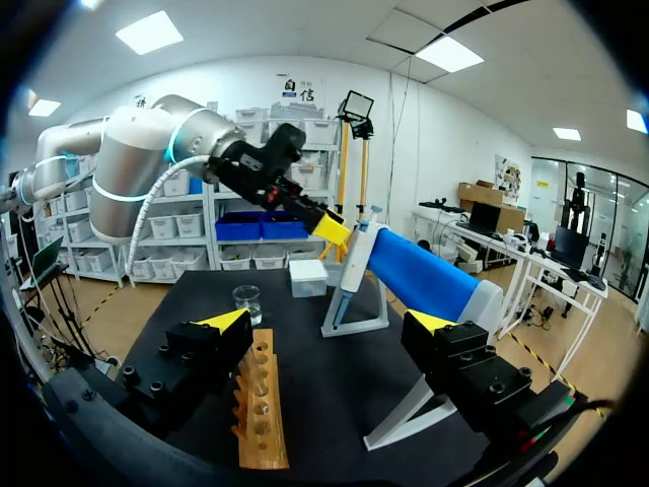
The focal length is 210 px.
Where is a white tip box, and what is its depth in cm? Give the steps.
Location: (308, 276)
Opposite edges: (291, 279), (328, 277)
Apparent span = √((328 - 291)² + (279 - 277)²) = 37 px
Actual span ≈ 10.8 cm
Distance = focal length · actual span / apparent span = 210 · 10.8 / 37 = 61.3 cm
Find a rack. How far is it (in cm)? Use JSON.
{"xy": [259, 407], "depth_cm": 19.5}
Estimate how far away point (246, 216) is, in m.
2.160
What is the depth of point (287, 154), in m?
0.259
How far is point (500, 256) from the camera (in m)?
2.532
